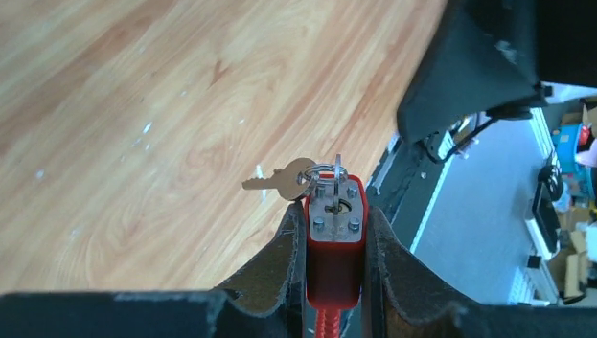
Report the depth value at point (366, 36). I need it in m. A rough figure will do.

0.47 meters

Please tell me the depth of point (471, 147) as seen from the camera. I need it in m. A rough figure will do.

0.64 meters

closest to cam between point (543, 175) and point (225, 22)?

Point (225, 22)

Range to point (531, 150) (m)? A rough figure will do.

0.83 meters

Please determine whether point (564, 159) is closer to the camera than point (401, 250). Reply YES or NO.

NO

Measure the straight-line distance from point (471, 147) to point (531, 150). I need it in m. A rough figure will do.

0.29 meters

